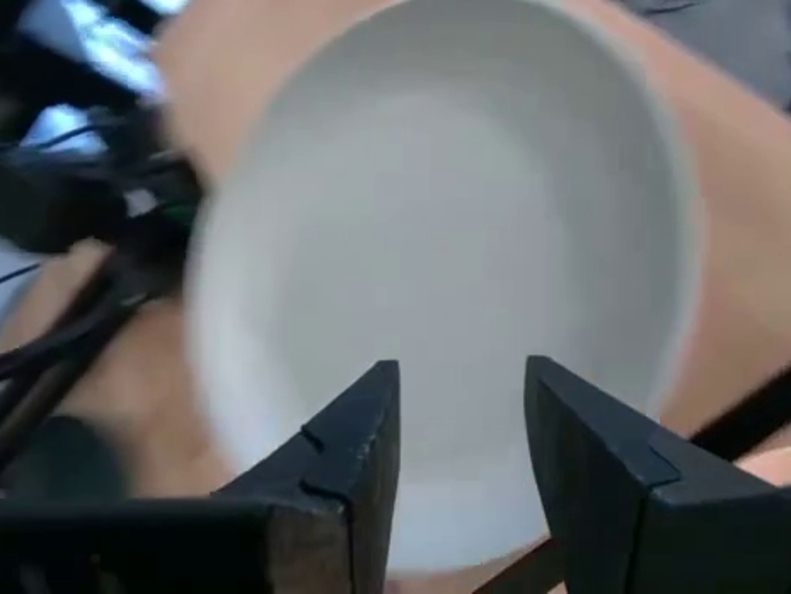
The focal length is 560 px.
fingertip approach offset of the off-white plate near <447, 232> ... 11.7 centimeters
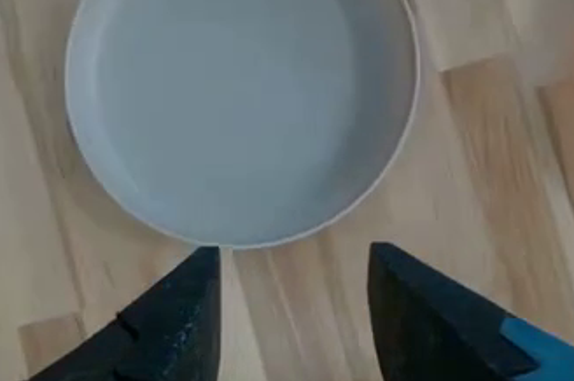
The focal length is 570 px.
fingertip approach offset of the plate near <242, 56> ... 22.2 centimeters
